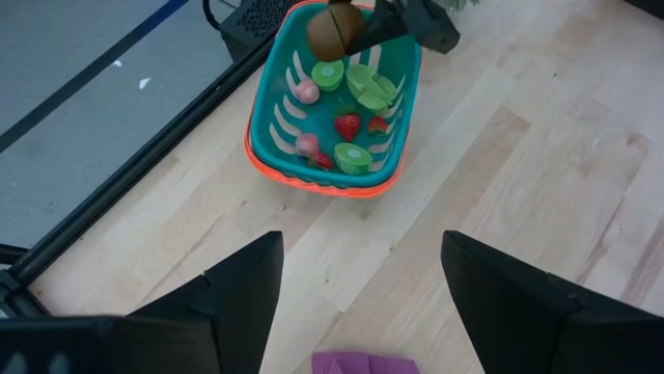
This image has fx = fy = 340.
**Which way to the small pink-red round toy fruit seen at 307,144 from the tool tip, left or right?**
left

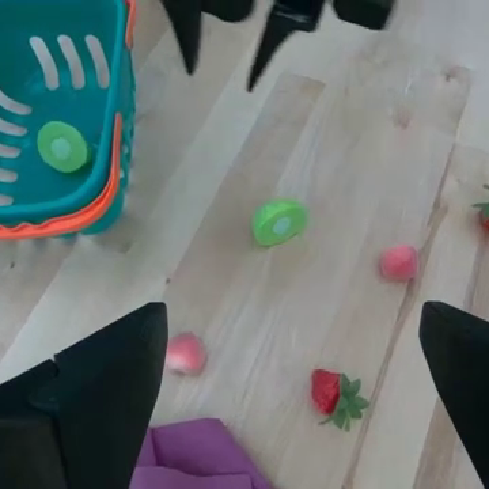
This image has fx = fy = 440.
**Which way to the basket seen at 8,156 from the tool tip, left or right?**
left

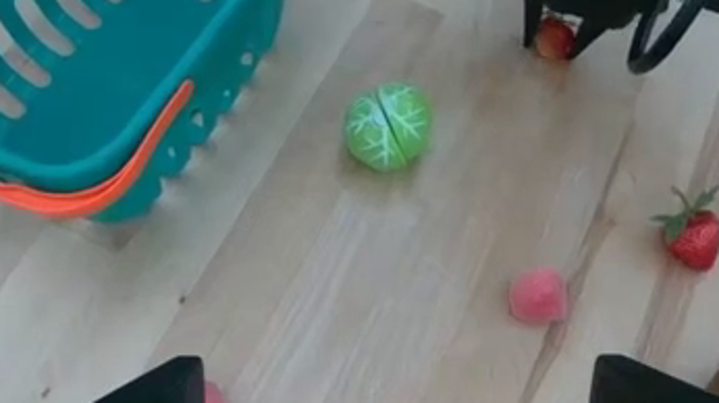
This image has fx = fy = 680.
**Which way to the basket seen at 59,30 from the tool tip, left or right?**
left

